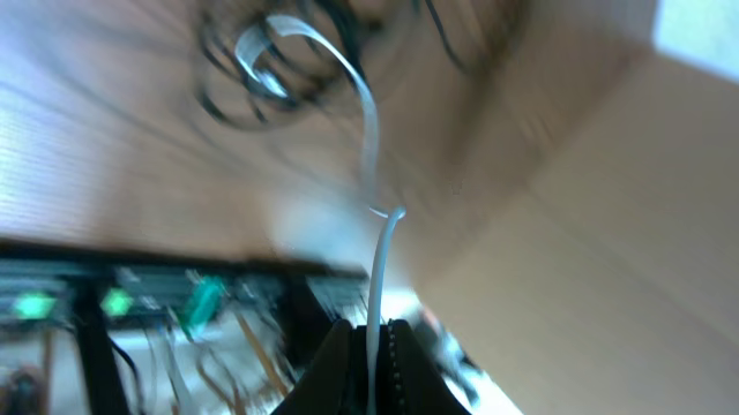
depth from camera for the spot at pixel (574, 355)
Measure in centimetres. about 80.3 centimetres
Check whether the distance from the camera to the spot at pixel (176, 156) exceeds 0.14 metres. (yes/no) yes
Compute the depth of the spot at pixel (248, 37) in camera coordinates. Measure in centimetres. about 29.3 centimetres
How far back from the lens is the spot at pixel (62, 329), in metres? about 0.342 metres
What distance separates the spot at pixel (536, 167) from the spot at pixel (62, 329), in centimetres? about 90.3 centimetres
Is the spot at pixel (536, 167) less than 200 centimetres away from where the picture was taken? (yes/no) yes
